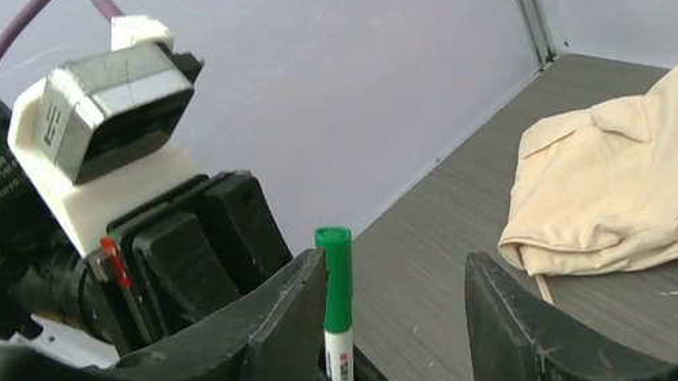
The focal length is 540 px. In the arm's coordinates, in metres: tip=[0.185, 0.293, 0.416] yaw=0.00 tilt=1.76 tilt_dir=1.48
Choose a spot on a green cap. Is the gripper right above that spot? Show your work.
Green cap: pixel (334, 239)
Spot straight below the gripper: below the picture
Gap right in the picture ~ -0.024 m
Gap up in the picture ~ 0.024 m
Picture right, in the arm's axes = (cos(yaw), sin(yaw)) = (cos(0.00), sin(0.00)) = (1.000, 0.000)
Picture up, in the arm's axes = (-sin(yaw), cos(yaw)) = (0.000, 1.000)
Move = gap right * picture right + gap up * picture up = -0.024 * (1.000, 0.000) + 0.024 * (0.000, 1.000) = (-0.024, 0.024) m
Target = tip + move = (0.185, 0.293) + (-0.024, 0.024) = (0.161, 0.317) m
Length of the move = sqrt((-0.024)**2 + 0.024**2) = 0.034 m
Lined up (within 0.02 m)? 0.034 >= 0.02, so no
